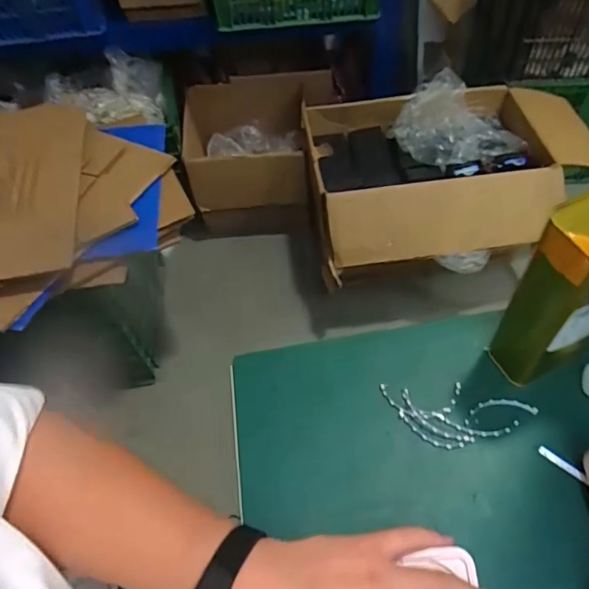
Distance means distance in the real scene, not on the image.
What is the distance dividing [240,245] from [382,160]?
52.8 centimetres

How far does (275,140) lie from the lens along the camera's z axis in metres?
1.590

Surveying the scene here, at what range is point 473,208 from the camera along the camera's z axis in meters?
1.210

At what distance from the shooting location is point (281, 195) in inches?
58.69

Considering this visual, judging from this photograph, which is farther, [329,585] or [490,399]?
[490,399]

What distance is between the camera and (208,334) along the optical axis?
1.335m

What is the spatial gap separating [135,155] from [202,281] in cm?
33.8

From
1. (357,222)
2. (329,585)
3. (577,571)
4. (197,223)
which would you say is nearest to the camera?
(329,585)

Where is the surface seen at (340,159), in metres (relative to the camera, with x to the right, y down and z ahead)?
(0.146, -0.413, 1.461)

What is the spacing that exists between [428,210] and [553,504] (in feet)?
2.995

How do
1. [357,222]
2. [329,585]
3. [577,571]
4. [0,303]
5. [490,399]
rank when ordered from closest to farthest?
[329,585] → [577,571] → [490,399] → [0,303] → [357,222]

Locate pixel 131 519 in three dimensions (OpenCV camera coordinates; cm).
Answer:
(-11.4, 16.1, 35.5)

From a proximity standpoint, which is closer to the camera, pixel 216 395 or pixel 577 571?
pixel 577 571

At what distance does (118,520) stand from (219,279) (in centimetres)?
95.0

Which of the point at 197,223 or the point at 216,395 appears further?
the point at 197,223

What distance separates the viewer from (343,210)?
1.187 m

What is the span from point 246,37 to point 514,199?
0.837 m

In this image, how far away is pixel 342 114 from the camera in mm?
1404

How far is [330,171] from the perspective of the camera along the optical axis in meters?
1.484

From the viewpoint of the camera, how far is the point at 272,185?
146.2 centimetres

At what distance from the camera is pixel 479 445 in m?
0.437

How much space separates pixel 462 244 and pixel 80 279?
92.7cm

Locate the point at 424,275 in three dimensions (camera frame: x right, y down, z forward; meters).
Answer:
(0.390, -0.058, 1.388)
